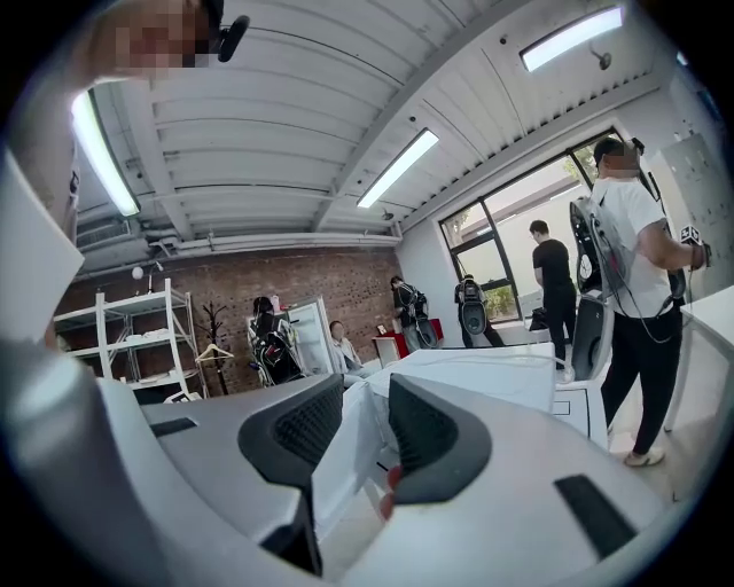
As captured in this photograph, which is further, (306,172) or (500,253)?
(500,253)

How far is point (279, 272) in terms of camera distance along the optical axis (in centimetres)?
256.3

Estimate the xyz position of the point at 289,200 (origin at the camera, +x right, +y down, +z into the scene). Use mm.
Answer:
(-1077, -1264, 2137)

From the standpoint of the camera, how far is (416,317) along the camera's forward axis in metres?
2.477

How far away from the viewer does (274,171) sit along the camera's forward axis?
1.570 metres

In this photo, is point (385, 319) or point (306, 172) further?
point (385, 319)

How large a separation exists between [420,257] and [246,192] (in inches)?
127.60

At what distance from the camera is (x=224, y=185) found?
1.452 m

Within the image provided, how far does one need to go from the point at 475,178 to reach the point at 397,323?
276.1 centimetres

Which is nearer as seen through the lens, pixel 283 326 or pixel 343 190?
pixel 283 326

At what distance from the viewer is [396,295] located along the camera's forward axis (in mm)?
2689

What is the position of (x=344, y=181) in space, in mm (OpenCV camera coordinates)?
(-264, -1301, 1859)

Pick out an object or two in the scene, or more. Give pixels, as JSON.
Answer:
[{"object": "door", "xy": [343, 460]}]

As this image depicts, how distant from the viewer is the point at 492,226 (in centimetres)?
248.8

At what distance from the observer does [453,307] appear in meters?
3.112

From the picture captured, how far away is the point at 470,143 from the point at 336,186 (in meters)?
1.892

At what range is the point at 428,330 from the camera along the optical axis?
97.08 inches

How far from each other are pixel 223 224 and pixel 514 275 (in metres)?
4.669
